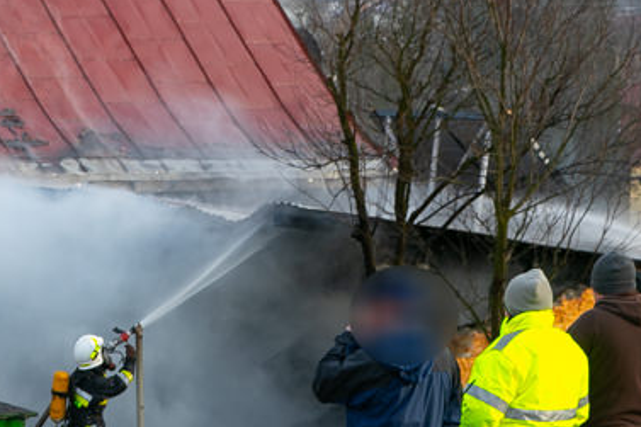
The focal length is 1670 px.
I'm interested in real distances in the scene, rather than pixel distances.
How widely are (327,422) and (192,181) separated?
3451mm

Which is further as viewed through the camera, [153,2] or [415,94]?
[153,2]

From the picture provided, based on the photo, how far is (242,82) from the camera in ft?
72.1

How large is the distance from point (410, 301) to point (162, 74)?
14.9 meters

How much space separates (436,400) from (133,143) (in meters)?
13.5

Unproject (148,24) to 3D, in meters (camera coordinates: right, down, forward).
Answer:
(-2.26, -2.49, 22.01)

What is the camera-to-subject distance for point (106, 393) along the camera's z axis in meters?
14.3

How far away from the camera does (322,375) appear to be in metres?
6.84

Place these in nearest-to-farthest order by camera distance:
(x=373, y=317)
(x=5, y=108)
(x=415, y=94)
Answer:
(x=373, y=317)
(x=415, y=94)
(x=5, y=108)

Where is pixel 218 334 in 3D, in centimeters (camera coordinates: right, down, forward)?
(-116, 138, 1897)

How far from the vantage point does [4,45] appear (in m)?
20.5

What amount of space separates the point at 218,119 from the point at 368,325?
1455 cm

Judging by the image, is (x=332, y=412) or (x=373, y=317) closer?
(x=373, y=317)

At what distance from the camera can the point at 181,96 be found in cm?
2121

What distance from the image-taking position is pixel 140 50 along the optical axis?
21.6 meters

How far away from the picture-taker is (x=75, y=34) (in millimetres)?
21224

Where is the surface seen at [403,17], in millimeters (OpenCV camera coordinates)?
(790, -1869, 16214)

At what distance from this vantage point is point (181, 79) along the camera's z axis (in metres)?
21.5

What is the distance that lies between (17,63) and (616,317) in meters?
13.6

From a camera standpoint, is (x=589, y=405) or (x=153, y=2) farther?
(x=153, y=2)

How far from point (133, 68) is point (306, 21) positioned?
283 centimetres

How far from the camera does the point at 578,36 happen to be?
52.7 feet

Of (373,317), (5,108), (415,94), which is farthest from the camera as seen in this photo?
(5,108)
